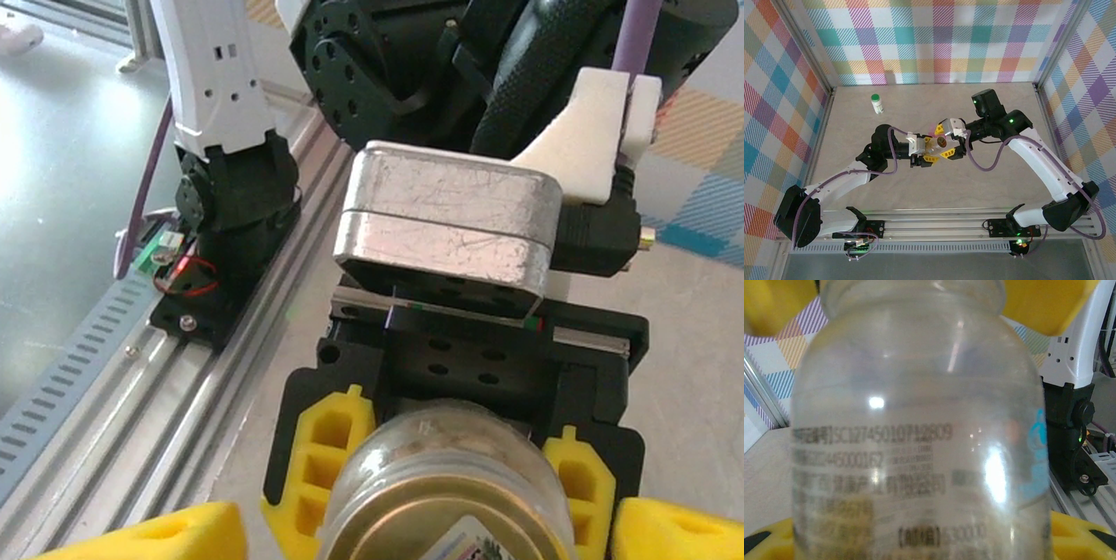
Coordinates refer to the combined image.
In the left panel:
What's the spacing between the jaw tips and the seemingly amber bottle near column 454, row 546 (millimetres)?
The seemingly amber bottle near column 454, row 546 is 17 mm away.
